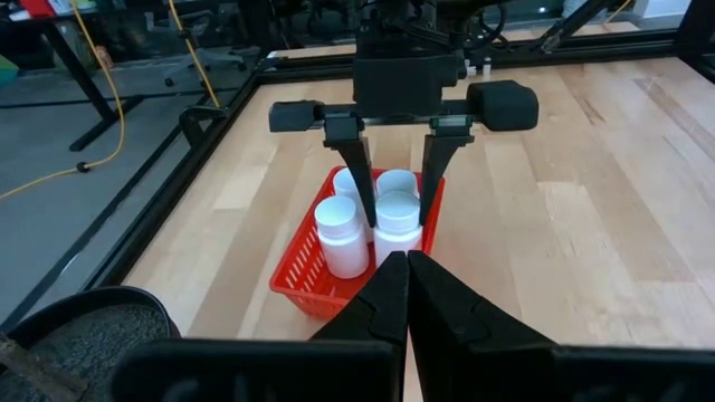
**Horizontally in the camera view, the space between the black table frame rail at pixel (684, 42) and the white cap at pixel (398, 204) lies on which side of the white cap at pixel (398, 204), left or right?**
right

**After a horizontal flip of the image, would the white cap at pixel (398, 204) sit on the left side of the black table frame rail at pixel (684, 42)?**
no

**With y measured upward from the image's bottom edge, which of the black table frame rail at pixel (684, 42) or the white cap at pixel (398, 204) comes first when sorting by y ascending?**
the white cap

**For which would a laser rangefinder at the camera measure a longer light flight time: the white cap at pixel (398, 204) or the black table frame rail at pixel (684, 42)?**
the black table frame rail

